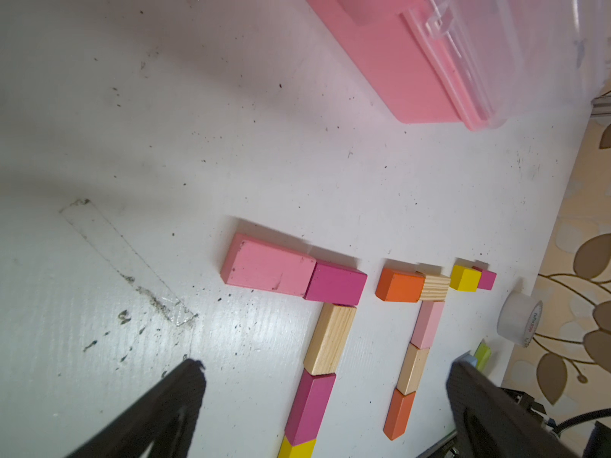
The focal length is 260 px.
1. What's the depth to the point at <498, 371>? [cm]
56.6 cm.
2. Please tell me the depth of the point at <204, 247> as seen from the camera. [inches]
6.4 in.
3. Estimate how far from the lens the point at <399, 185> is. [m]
0.242 m.
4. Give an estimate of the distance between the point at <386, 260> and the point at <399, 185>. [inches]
2.9 in.
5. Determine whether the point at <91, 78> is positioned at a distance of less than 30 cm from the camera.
Yes.
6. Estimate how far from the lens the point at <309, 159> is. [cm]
18.7 cm.
